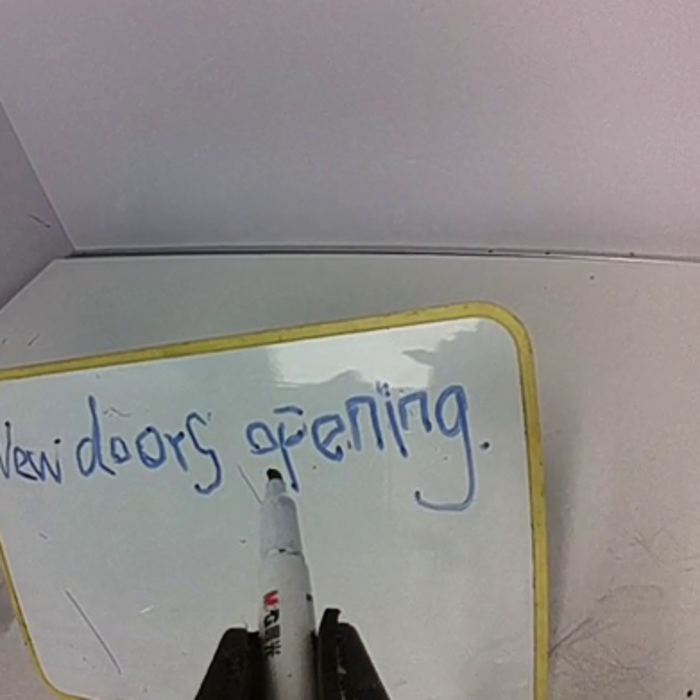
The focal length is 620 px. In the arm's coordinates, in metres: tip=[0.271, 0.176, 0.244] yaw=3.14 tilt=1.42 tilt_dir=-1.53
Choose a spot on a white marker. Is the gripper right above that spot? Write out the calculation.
White marker: pixel (285, 579)
Where the gripper would land: below the picture
Offset right in the picture ≈ -0.001 m
Offset up in the picture ≈ 0.014 m
Picture right, in the arm's axes = (cos(yaw), sin(yaw)) = (cos(3.14), sin(3.14)) = (-1.000, 0.002)
Picture up, in the arm's axes = (-sin(yaw), cos(yaw)) = (-0.002, -1.000)
Move = offset right * picture right + offset up * picture up = -0.001 * (-1.000, 0.002) + 0.014 * (-0.002, -1.000) = (0.001, -0.014) m
New position = tip + move = (0.271, 0.176) + (0.001, -0.014) = (0.272, 0.162) m
Length of the move = sqrt(0.001^2 + (-0.014)^2) = 0.014 m
Lined up (within 0.02 m)? 0.014 < 0.02, so yes
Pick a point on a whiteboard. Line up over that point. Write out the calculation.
Whiteboard: pixel (122, 462)
Where the gripper would land: below the picture
Offset right in the picture ≈ -0.110 m
Offset up in the picture ≈ 0.155 m
Picture right, in the arm's axes = (cos(yaw), sin(yaw)) = (cos(3.14), sin(3.14)) = (-1.000, 0.002)
Picture up, in the arm's axes = (-sin(yaw), cos(yaw)) = (-0.002, -1.000)
Move = offset right * picture right + offset up * picture up = -0.110 * (-1.000, 0.002) + 0.155 * (-0.002, -1.000) = (0.110, -0.155) m
New position = tip + move = (0.271, 0.176) + (0.110, -0.155) = (0.381, 0.021) m
Length of the move = sqrt(0.110^2 + (-0.155)^2) = 0.190 m
Lined up already (within 0.02 m)? 0.190 >= 0.02, so no
